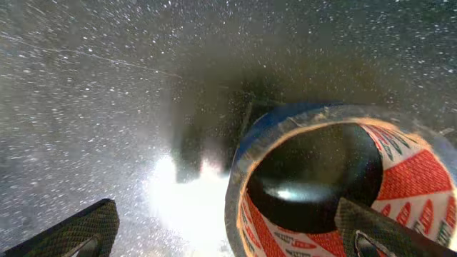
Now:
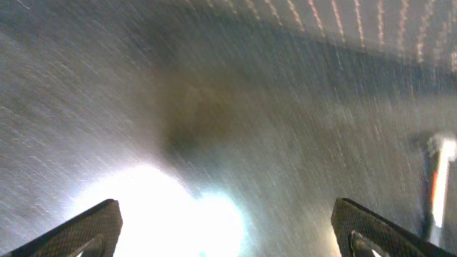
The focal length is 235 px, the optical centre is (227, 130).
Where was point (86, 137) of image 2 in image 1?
[99, 159]
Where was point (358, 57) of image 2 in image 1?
out of view
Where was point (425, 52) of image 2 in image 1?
out of view
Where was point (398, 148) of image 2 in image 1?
out of view
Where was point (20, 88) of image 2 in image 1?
[21, 85]
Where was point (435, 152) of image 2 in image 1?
out of view
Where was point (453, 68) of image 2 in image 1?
out of view
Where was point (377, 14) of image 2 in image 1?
out of view
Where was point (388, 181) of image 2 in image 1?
out of view
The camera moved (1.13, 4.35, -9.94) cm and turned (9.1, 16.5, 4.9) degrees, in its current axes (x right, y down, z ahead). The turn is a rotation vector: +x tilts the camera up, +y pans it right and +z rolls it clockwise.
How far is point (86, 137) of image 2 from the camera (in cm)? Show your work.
Match in image 1: (99, 159)
Lens distortion: small
Corrected for the turn = (99, 159) rotated by (-9.1, -16.5, -4.9) degrees = (-12, 228)
Shift in x = -12 - 86 = -98 px
Pixels from centre = -12 - 227 = -239 px
Depth = (focal length * move right - pixels from centre * move ahead) / shift = (235 * 1.13 - (-239) * (-9.94)) / (-98) = (265.55 - 2375.66) / (-98) = -2110.11 / (-98) = 21.5 cm
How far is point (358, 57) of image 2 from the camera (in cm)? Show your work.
Match in image 1: out of view, so can't triangulate
Depth ~ 26.9 cm
